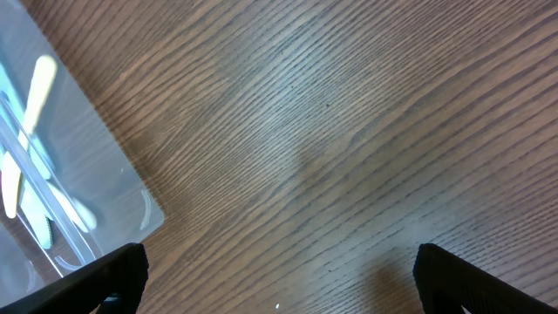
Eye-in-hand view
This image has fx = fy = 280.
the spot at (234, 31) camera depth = 9.2 inches
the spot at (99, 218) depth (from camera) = 11.5 inches
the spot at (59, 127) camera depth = 11.2 inches
